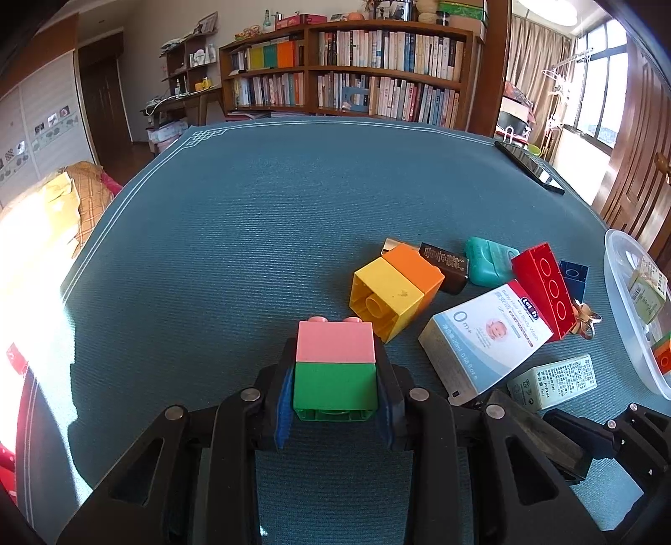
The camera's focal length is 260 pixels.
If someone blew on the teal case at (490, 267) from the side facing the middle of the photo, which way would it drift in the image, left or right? right
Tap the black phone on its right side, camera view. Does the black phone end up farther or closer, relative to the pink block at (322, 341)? closer
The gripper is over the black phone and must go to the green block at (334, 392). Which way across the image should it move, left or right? left
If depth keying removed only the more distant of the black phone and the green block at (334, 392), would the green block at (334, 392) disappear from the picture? no
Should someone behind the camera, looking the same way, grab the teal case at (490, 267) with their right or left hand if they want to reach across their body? left
